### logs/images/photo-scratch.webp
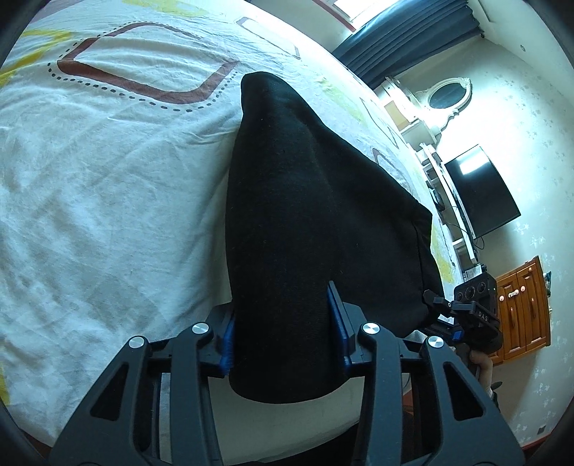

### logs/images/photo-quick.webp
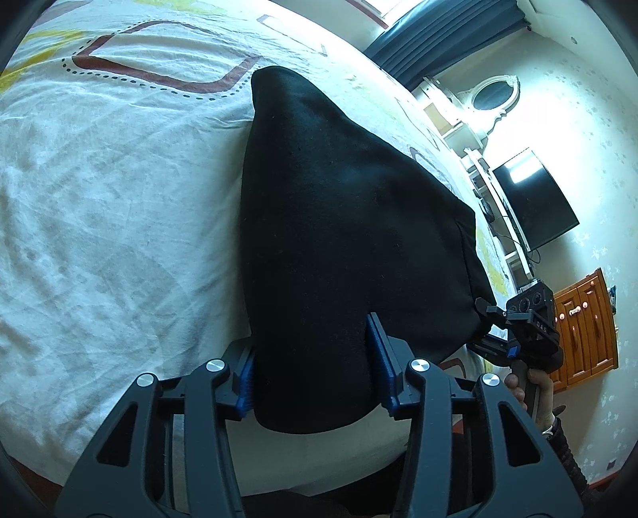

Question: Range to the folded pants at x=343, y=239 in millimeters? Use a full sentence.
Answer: Looking through the camera, the folded pants at x=343, y=239 are about 116 mm away.

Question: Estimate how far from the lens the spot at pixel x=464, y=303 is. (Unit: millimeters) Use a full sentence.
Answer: The estimated depth of the spot at pixel x=464, y=303 from the camera is 200 mm.

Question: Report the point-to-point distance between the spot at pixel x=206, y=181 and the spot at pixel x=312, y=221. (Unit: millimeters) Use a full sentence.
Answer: The segment joining the spot at pixel x=206, y=181 and the spot at pixel x=312, y=221 has a length of 77 mm.

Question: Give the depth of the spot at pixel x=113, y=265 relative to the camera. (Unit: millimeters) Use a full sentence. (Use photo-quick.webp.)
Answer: From the lens, the spot at pixel x=113, y=265 is about 83 mm away.

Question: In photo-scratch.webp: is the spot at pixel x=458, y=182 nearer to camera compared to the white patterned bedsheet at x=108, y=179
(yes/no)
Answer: no

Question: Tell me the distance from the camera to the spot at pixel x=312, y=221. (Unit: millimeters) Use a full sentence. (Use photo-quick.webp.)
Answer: Looking through the camera, the spot at pixel x=312, y=221 is about 108 mm away.

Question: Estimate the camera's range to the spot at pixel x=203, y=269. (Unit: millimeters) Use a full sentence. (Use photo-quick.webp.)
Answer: The spot at pixel x=203, y=269 has a depth from the camera of 113 mm.

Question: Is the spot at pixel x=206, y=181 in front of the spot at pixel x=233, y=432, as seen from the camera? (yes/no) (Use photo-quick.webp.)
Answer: no

